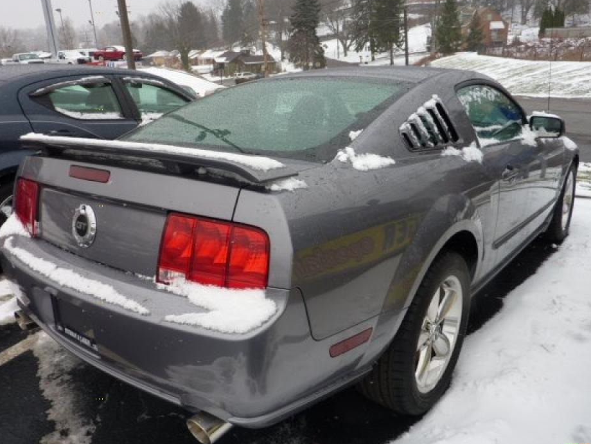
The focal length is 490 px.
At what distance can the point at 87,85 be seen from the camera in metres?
4.28

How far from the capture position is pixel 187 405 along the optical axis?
160 centimetres

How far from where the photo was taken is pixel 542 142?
3445 millimetres

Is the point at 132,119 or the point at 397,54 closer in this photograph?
the point at 132,119

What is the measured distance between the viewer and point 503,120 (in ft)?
10.3

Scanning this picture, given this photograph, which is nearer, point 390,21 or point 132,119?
point 132,119

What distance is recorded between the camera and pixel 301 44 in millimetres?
65817

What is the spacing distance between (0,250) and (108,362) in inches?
36.0

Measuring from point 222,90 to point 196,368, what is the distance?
1900mm

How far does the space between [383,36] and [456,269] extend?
70941mm

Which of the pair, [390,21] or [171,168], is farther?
[390,21]

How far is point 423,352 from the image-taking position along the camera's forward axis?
222cm

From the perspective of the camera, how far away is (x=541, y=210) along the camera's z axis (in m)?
3.58

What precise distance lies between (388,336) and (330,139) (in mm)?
805

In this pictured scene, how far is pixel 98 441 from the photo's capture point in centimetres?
206

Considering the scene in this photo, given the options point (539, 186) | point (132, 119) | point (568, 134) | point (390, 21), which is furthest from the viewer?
point (390, 21)

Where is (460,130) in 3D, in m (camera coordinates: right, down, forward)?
(0.84, -0.46, 2.49)

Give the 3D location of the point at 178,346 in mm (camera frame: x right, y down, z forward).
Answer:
(-361, 386, 1518)

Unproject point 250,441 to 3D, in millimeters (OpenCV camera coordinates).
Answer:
(-190, 932, 2080)

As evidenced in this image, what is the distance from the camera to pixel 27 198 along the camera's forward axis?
2222mm

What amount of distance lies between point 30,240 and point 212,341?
118 cm

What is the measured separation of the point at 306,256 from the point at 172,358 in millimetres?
534

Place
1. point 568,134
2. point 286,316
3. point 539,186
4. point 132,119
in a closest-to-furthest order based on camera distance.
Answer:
point 286,316 → point 539,186 → point 132,119 → point 568,134
